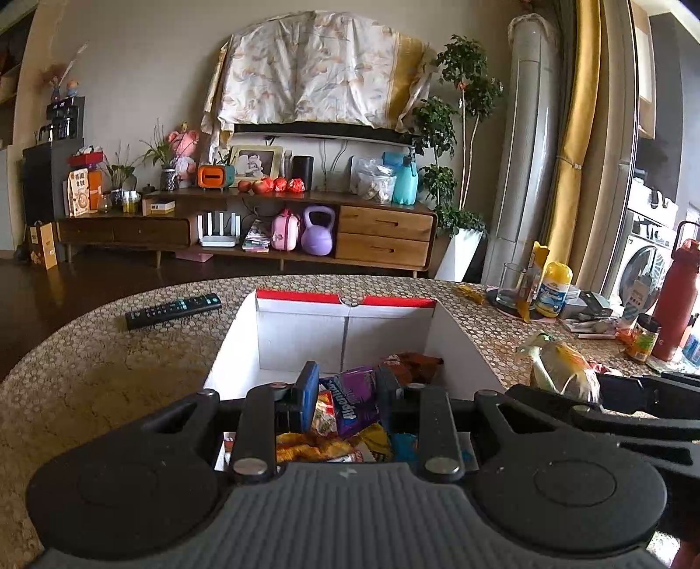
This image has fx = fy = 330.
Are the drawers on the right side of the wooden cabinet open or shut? Shut
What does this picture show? A black gripper is held over an open white box of packaged snacks on a patterned table, in a living room with a long wooden cabinet against the far wall.
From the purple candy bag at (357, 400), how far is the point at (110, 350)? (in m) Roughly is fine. approximately 0.4 meters
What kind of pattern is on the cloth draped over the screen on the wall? A floral or leafy print
